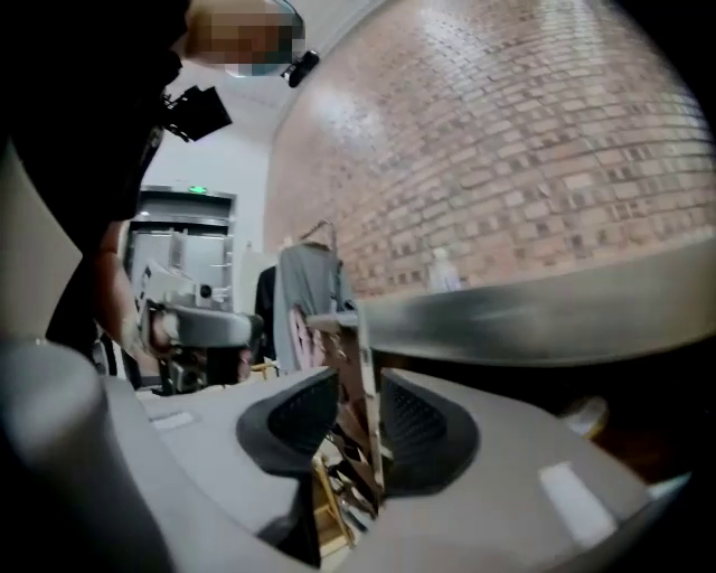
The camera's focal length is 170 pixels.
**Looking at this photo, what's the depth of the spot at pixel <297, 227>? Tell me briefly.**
The depth of the spot at pixel <297, 227> is 161.0 cm.

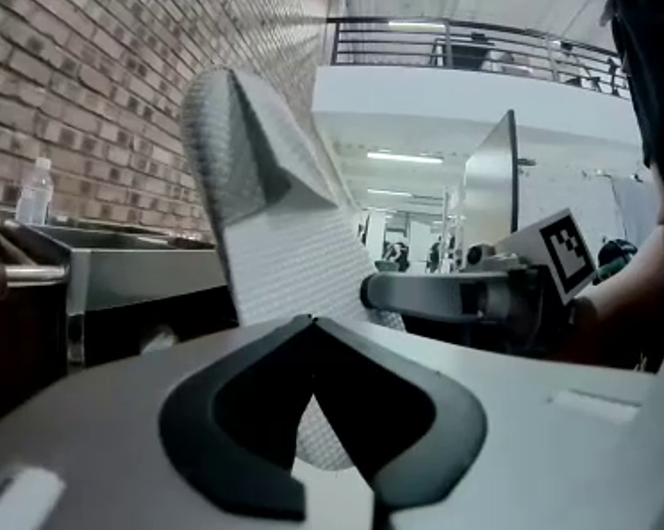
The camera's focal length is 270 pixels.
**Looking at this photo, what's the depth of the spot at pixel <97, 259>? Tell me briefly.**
The depth of the spot at pixel <97, 259> is 27.0 cm.

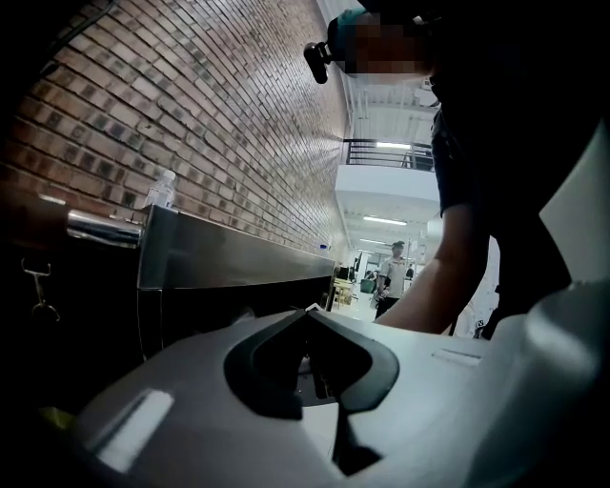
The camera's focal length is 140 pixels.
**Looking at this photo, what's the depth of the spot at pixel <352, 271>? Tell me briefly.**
The depth of the spot at pixel <352, 271> is 531.7 cm.

